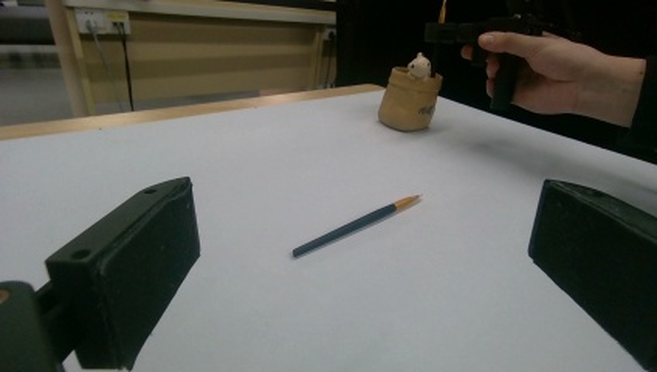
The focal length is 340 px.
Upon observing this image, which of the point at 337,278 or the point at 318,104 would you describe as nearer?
the point at 337,278

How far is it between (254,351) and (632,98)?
16.81 inches

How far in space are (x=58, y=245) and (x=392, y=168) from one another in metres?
0.303

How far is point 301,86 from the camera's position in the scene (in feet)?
6.628

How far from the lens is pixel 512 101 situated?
1.464ft

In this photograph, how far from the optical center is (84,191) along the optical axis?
0.268 m

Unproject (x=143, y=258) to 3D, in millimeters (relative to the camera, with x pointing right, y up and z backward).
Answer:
(-37, -14, -67)

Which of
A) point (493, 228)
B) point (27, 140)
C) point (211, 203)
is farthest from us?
point (27, 140)

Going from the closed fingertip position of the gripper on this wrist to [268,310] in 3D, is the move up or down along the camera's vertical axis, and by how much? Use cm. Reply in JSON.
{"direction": "down", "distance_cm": 6.5}

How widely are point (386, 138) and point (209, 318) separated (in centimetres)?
33.7

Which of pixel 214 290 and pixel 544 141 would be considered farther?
pixel 544 141

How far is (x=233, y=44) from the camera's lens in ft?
5.354

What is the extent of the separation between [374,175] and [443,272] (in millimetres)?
141

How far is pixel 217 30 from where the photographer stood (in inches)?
61.05

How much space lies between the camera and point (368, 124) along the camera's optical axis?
491 millimetres

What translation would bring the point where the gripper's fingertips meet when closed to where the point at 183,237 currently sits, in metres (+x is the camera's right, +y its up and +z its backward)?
(-0.045, -0.005, 0.032)

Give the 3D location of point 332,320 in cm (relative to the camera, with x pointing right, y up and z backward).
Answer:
(0.2, -7.8, -19.5)

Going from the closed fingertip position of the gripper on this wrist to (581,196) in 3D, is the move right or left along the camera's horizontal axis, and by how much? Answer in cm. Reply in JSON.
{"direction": "right", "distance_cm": 5.5}

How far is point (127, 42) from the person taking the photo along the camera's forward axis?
1.349 m

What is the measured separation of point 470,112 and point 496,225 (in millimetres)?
368

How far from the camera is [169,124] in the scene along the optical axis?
40.5cm

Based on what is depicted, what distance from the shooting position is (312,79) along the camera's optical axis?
79.71 inches

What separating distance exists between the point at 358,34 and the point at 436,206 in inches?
57.08

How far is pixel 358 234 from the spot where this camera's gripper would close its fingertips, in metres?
0.157

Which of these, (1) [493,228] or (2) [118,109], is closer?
(1) [493,228]

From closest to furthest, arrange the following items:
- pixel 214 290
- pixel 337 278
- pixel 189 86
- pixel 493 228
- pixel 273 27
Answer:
pixel 214 290 < pixel 337 278 < pixel 493 228 < pixel 189 86 < pixel 273 27

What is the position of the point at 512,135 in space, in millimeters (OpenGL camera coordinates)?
(289, 79, -526)
